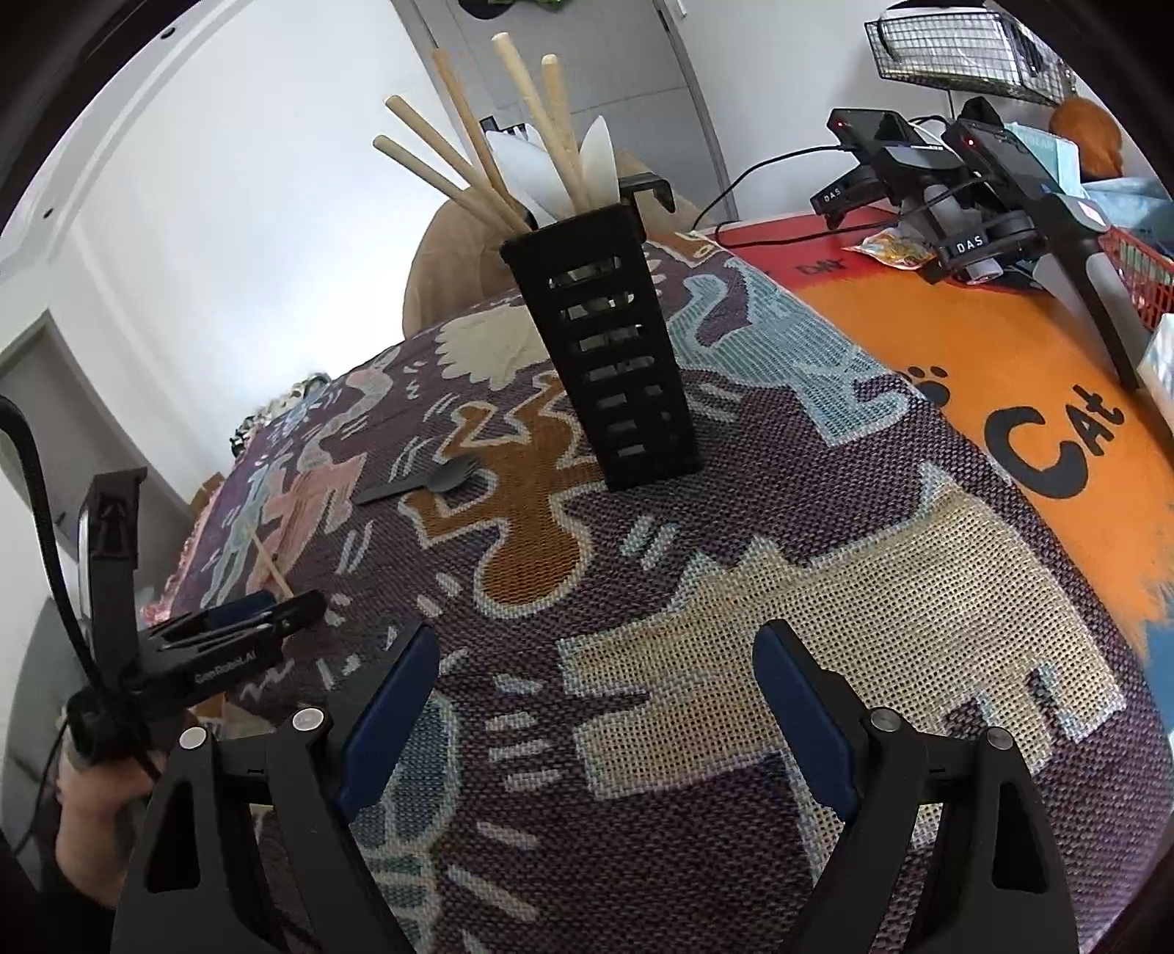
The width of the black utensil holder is 4.2 centimeters.
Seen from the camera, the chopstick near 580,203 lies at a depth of 11.7 centimeters.
